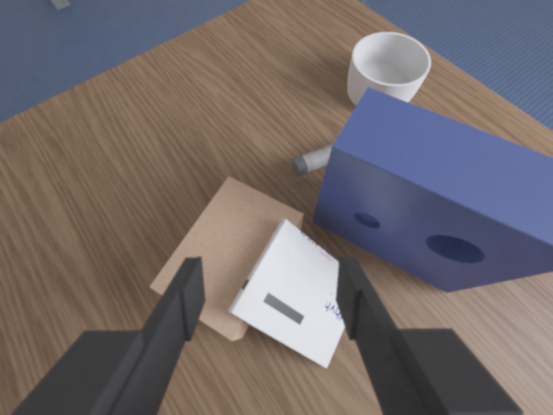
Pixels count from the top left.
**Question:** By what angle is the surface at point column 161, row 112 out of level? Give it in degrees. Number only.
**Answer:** 0

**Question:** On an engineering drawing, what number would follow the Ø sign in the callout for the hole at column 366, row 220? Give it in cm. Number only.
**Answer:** 1.8

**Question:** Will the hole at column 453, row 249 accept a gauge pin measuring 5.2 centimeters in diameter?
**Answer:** No.

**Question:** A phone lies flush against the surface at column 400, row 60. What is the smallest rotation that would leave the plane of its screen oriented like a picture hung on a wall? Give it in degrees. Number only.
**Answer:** 5

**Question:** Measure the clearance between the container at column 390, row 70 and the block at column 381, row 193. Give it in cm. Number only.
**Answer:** 8.9

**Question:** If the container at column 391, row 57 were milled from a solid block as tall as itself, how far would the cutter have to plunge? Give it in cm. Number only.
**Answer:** 3.2

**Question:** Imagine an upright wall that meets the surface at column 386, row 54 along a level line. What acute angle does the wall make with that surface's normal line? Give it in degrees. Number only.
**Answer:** 86

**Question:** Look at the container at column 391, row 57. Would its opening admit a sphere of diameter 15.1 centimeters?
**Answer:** No.

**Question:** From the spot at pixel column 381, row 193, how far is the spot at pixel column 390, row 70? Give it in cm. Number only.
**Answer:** 21.9

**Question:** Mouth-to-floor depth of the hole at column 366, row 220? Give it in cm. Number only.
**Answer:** 0.5

